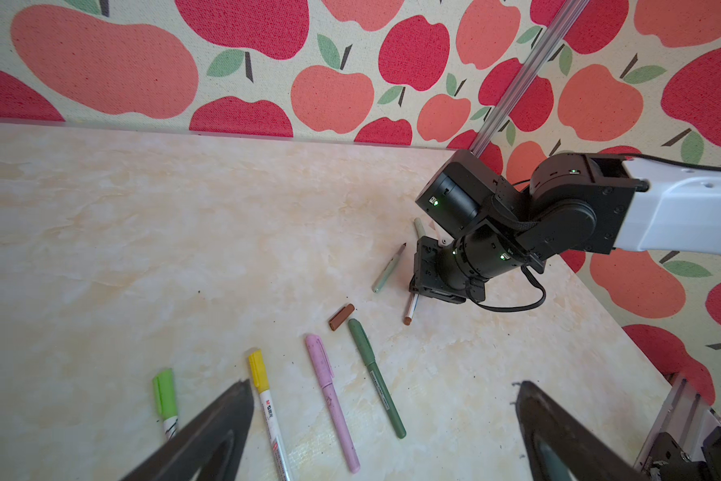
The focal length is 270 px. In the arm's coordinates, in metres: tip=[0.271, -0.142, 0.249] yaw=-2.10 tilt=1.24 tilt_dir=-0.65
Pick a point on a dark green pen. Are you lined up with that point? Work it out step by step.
Dark green pen: pixel (355, 327)
Going straight down, the gripper lands at: (292, 471)
Gap right in the picture ≈ 0.049 m
Gap up in the picture ≈ 0.138 m
Picture right, in the arm's axes = (cos(yaw), sin(yaw)) = (cos(-2.10), sin(-2.10)) = (-0.505, -0.863)
Picture up, in the arm's axes = (-sin(yaw), cos(yaw)) = (0.863, -0.505)
Move = gap right · picture right + gap up · picture up = 0.049 · (-0.505, -0.863) + 0.138 · (0.863, -0.505) = (0.094, -0.112) m
Target = tip + move = (0.271, -0.142) + (0.094, -0.112) = (0.365, -0.254) m
Distance to move = √(0.094² + (-0.112)²) = 0.146 m
Lined up (within 0.02 m)? 0.146 ≥ 0.02, so no
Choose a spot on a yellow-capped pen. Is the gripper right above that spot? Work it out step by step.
Yellow-capped pen: pixel (255, 359)
Going straight down, the gripper lands at: (292, 471)
Gap right in the picture ≈ -0.059 m
Gap up in the picture ≈ 0.085 m
Picture right, in the arm's axes = (cos(yaw), sin(yaw)) = (cos(-2.10), sin(-2.10)) = (-0.505, -0.863)
Picture up, in the arm's axes = (-sin(yaw), cos(yaw)) = (0.863, -0.505)
Move = gap right · picture right + gap up · picture up = -0.059 · (-0.505, -0.863) + 0.085 · (0.863, -0.505) = (0.103, 0.008) m
Target = tip + move = (0.271, -0.142) + (0.103, 0.008) = (0.374, -0.134) m
Distance to move = √(0.103² + 0.008²) = 0.103 m
Lined up (within 0.02 m)? 0.103 ≥ 0.02, so no
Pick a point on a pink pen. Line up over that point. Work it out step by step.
Pink pen: pixel (322, 369)
Going straight down, the gripper lands at: (292, 471)
Gap right in the picture ≈ 0.015 m
Gap up in the picture ≈ 0.084 m
Picture right, in the arm's axes = (cos(yaw), sin(yaw)) = (cos(-2.10), sin(-2.10)) = (-0.505, -0.863)
Picture up, in the arm's axes = (-sin(yaw), cos(yaw)) = (0.863, -0.505)
Move = gap right · picture right + gap up · picture up = 0.015 · (-0.505, -0.863) + 0.084 · (0.863, -0.505) = (0.065, -0.055) m
Target = tip + move = (0.271, -0.142) + (0.065, -0.055) = (0.336, -0.197) m
Distance to move = √(0.065² + (-0.055)²) = 0.085 m
Lined up before the move (within 0.02 m)? 0.085 ≥ 0.02, so no
